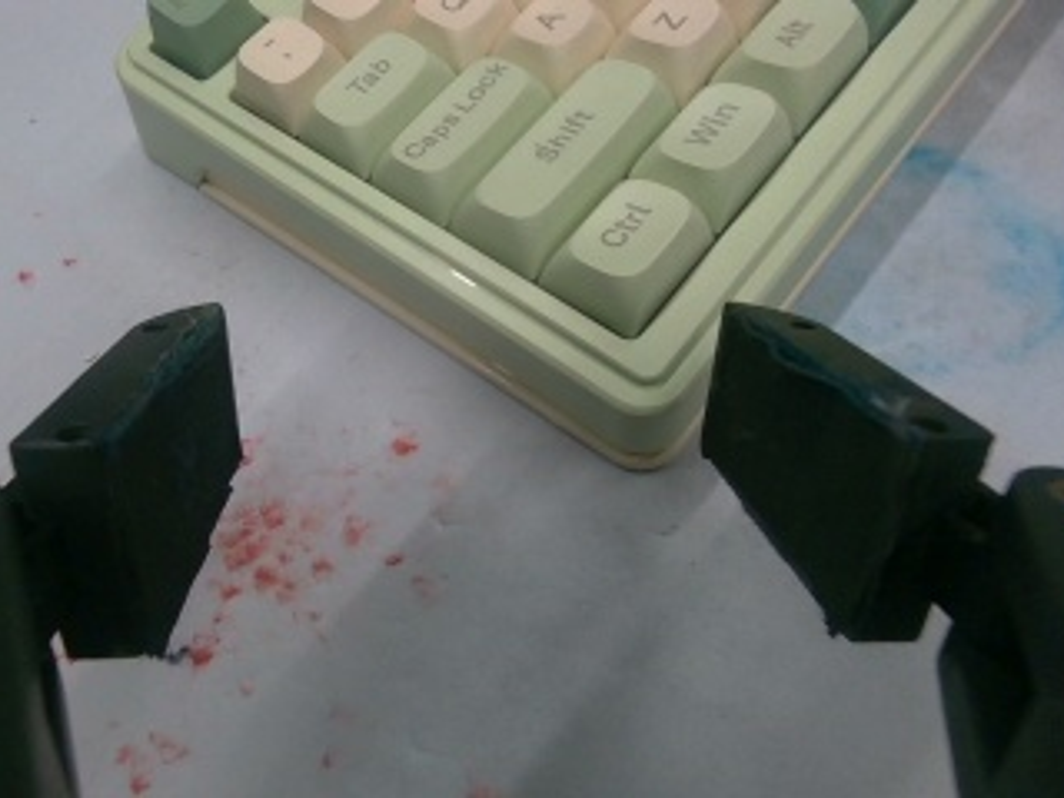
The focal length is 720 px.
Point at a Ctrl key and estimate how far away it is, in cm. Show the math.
Position in the image: (630, 257)
Endpoints: (583, 311), (677, 194)
Apparent size = √((677 − 583)² + (311 − 194)²) = 150 px
Physical size ≈ 2.2 cm
Distance from the camera = focal length × physical size ÷ apparent size = 720 × 2.2 ÷ 150 = 10.6 cm
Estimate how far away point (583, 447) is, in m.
0.126
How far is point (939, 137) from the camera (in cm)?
13.6
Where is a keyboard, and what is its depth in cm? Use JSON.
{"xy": [566, 171], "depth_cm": 11.4}
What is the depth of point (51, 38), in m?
0.219
